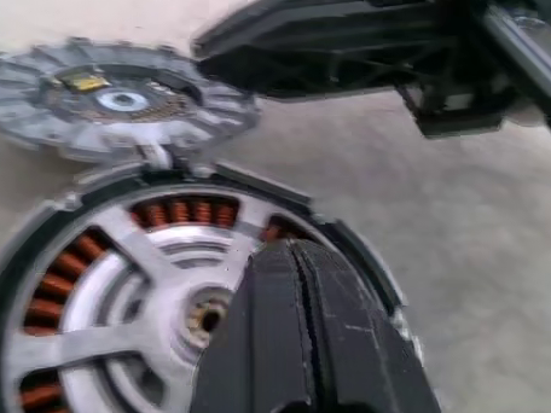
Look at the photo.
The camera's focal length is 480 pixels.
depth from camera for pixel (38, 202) 134 millimeters.
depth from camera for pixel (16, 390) 90 millimeters.
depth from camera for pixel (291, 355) 63 millimeters.
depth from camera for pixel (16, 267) 104 millimeters.
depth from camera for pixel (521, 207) 201 millimeters.
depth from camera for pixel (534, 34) 122 millimeters.
